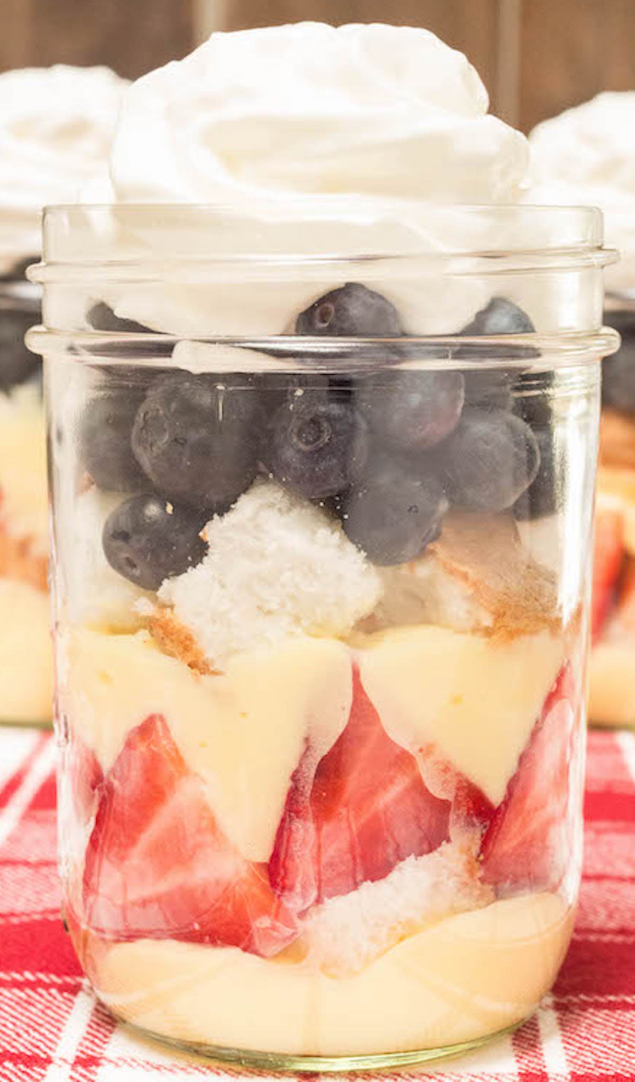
- the jar rim at (279, 244) real-world length: 8.1 centimeters
- max dimension of the swirl of whipped cream at (311, 166): 6.6 centimeters
- the layered dessert at (315, 561) grasp width: 7.7 centimeters
- Distance (the blueberry at (199, 437), the sliced strawberry at (354, 814)): 5.9 centimeters
- measured depth of the layered dessert at (315, 561): 32.0 centimeters
- the layered dessert at (315, 561) end-to-end length: 15.2 centimeters
- width of the sliced strawberry at (354, 814): 2.8 centimeters
- the vanilla pudding layer at (310, 703) major axis length: 7.0 centimeters
